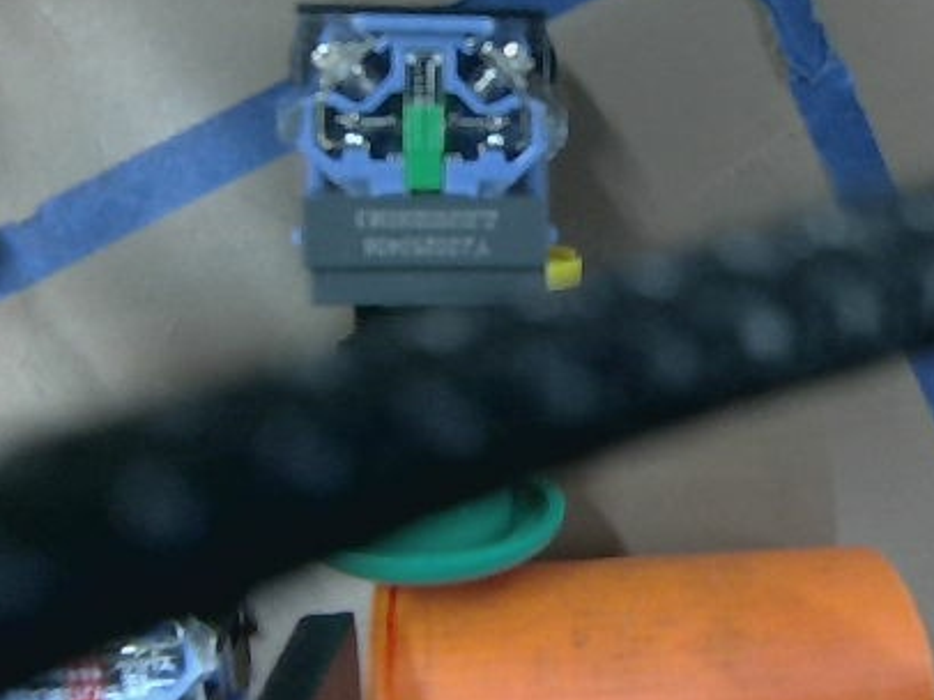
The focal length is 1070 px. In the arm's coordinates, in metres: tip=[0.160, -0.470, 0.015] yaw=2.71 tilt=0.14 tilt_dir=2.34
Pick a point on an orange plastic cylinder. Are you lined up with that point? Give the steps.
Orange plastic cylinder: pixel (762, 671)
Going straight down, the gripper lands at: (675, 631)
Error right in the image ≈ 0.010 m
Error up in the image ≈ -0.003 m
Image right, in the arm's axes = (cos(yaw), sin(yaw)) = (cos(2.71), sin(2.71)) = (-0.908, 0.418)
Image up, in the arm's axes = (-sin(yaw), cos(yaw)) = (-0.418, -0.908)
Move = error right · image right + error up · image up = 0.010 · (-0.908, 0.418) + (-0.003) · (-0.418, -0.908) = (-0.008, 0.007) m
Goal = tip + move = (0.160, -0.470) + (-0.008, 0.007) = (0.152, -0.463) m
Length of the move = √((-0.008)² + 0.007²) = 0.011 m
Lined up (within 0.02 m)? 0.011 < 0.02, so yes
